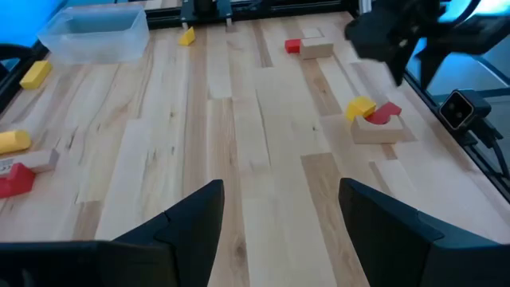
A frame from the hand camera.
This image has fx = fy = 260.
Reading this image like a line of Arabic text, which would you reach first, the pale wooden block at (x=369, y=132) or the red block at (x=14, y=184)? The pale wooden block
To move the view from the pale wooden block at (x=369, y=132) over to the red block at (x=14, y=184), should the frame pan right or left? Left
